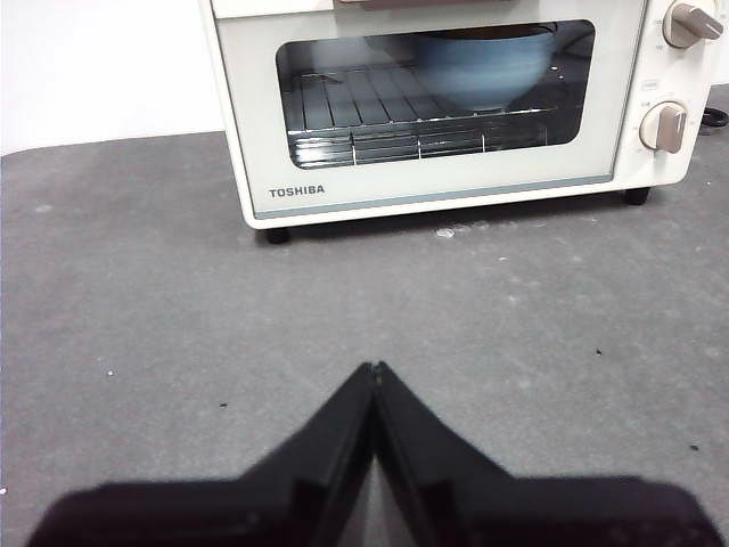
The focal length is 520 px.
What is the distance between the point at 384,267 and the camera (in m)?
0.39

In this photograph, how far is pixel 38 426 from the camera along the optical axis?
10.80 inches

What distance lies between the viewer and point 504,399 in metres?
0.27

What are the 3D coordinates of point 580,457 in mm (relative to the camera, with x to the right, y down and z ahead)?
(96, 85, 241)

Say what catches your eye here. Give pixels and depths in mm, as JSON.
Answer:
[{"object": "bowl", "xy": [481, 66], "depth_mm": 357}, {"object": "oven", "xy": [455, 171], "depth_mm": 399}]

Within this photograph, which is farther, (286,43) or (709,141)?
(709,141)

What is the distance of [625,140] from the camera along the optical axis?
0.40 metres

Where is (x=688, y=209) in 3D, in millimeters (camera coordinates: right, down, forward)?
(267, -55, 440)

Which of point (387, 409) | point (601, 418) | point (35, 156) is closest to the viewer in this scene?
point (387, 409)

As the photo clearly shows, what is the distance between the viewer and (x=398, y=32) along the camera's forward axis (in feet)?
1.10

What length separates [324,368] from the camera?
29.9 centimetres

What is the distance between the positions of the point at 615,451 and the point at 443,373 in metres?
0.09

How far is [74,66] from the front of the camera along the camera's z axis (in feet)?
2.08

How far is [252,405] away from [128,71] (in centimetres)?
54.4

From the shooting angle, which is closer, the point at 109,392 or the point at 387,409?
the point at 387,409

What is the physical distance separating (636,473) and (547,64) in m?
0.27

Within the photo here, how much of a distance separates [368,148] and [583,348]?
0.20 m

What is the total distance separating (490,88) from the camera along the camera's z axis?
0.37 metres
